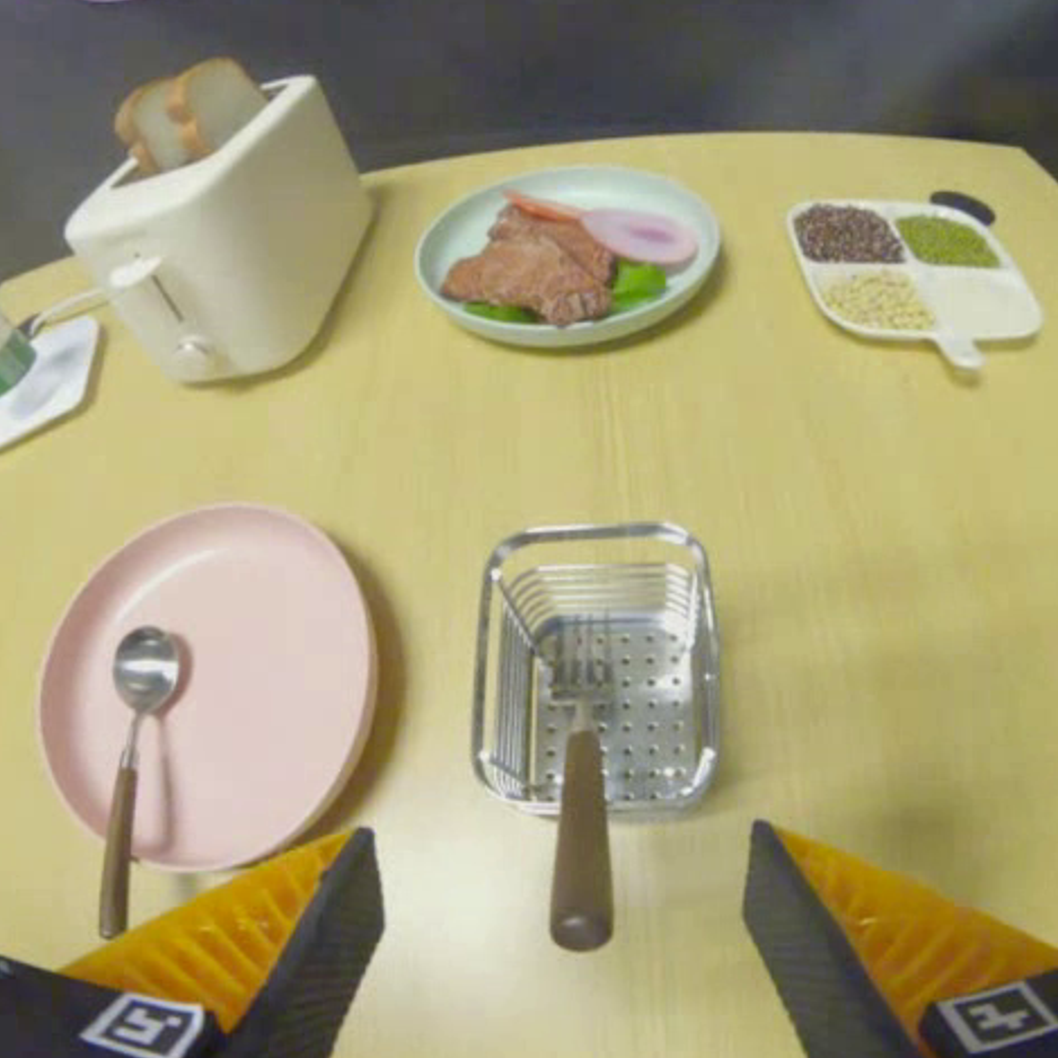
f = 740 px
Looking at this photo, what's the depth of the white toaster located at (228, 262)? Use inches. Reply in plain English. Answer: Close to 14.2 inches.
